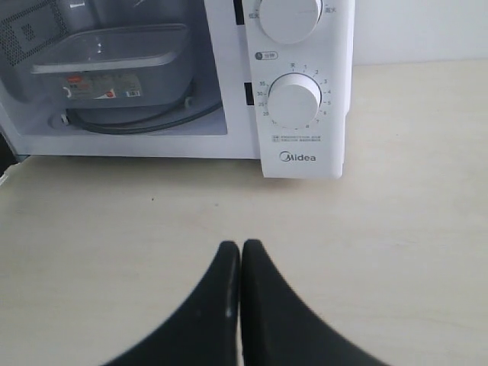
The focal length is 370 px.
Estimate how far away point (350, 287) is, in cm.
30.2
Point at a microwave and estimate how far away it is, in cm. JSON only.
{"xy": [256, 49], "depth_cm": 31.1}
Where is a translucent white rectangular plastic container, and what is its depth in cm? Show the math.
Position in the image: (131, 66)
Opposite edges: (36, 74), (192, 62)
Size in pixels = √((192 − 36)² + (74 − 62)²) = 156 px
Actual size ≈ 18.9 cm
Depth = focal length × actual size ÷ size in pixels = 370 × 18.9 ÷ 156 = 44.8 cm
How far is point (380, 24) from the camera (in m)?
0.598
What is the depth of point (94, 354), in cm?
28.6
